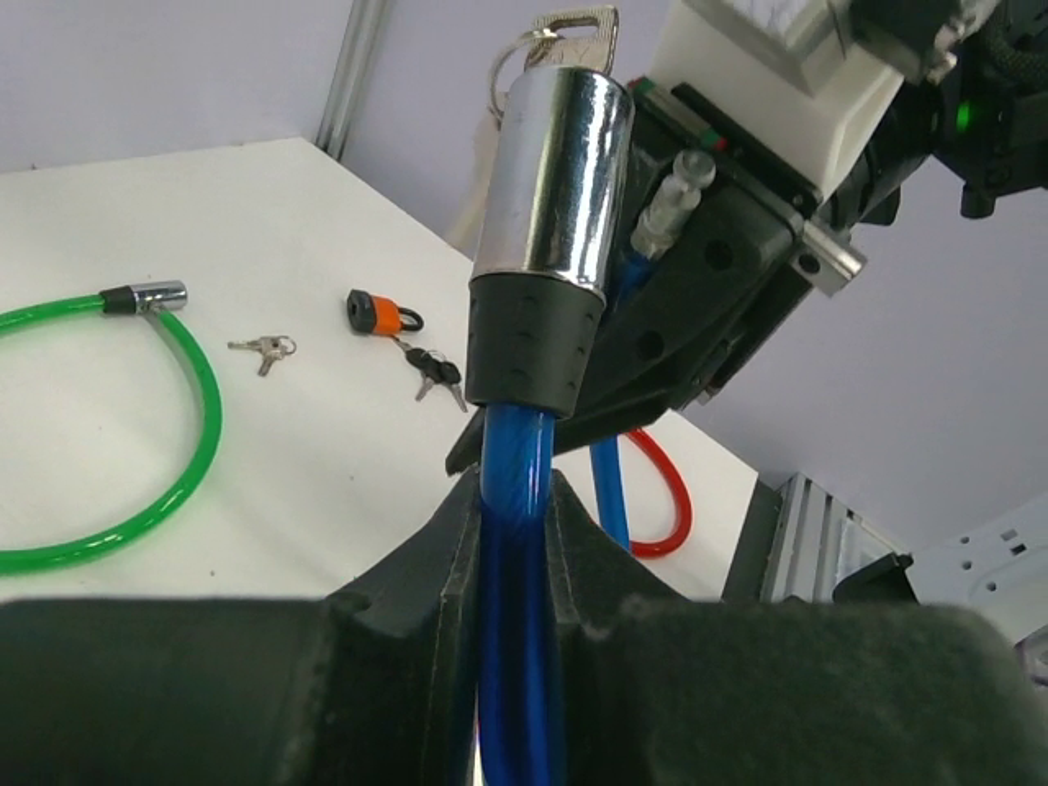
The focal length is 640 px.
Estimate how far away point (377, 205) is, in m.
0.774
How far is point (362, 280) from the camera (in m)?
0.651
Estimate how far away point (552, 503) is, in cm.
11.7
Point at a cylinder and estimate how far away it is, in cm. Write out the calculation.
Location: (554, 192)
Edges: (495, 166), (620, 190)
Apparent span = √((620 - 495)² + (190 - 166)²) = 127 px
Real span ≈ 2.4 cm
Distance from the camera = focal length × real span / apparent span = 640 × 2.4 / 127 = 12.1 cm
